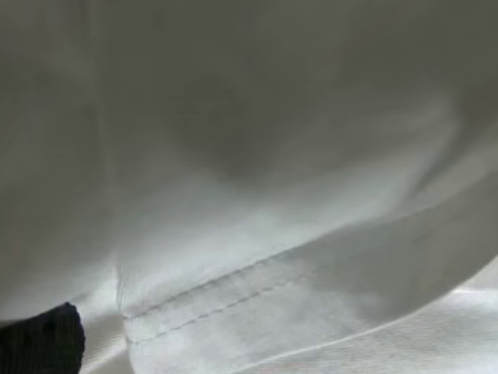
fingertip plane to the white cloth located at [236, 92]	30 millimeters
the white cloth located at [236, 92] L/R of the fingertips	Left
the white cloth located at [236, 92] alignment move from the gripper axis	17 millimeters left, then 37 millimeters up
